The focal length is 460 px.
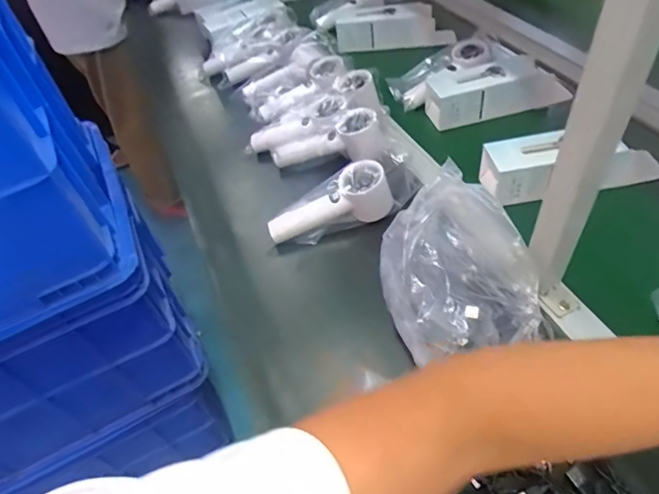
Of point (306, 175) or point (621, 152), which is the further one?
point (306, 175)

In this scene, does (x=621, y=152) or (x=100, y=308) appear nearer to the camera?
(x=621, y=152)

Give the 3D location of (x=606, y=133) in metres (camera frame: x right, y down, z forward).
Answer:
(0.204, -0.084, 0.327)

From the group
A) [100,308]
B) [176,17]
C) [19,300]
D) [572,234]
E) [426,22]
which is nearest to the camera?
[572,234]

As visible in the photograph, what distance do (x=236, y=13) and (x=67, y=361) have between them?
77.3 cm

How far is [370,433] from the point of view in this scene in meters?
0.239

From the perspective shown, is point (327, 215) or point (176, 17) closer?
point (327, 215)

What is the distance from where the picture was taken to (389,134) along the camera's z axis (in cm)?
64.8

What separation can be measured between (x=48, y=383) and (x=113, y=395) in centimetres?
11.4

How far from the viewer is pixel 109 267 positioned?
2.214ft

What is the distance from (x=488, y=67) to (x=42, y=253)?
0.691 m

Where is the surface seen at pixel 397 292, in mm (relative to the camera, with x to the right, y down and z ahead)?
(63, 42, 421)

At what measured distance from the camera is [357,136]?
634mm

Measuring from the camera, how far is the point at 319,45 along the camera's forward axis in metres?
0.841

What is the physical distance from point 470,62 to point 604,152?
46.3 centimetres

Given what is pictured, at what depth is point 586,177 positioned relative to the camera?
0.357 meters

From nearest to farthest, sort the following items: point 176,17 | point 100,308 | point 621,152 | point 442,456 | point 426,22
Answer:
point 442,456, point 621,152, point 100,308, point 426,22, point 176,17

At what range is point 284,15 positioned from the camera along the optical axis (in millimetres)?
928

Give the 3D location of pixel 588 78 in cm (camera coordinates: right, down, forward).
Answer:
(17.8, -11.5, 30.5)

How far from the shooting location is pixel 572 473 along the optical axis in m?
0.357

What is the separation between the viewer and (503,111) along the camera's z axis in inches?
27.89

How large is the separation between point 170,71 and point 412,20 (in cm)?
78.0

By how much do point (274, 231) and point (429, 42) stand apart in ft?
1.896
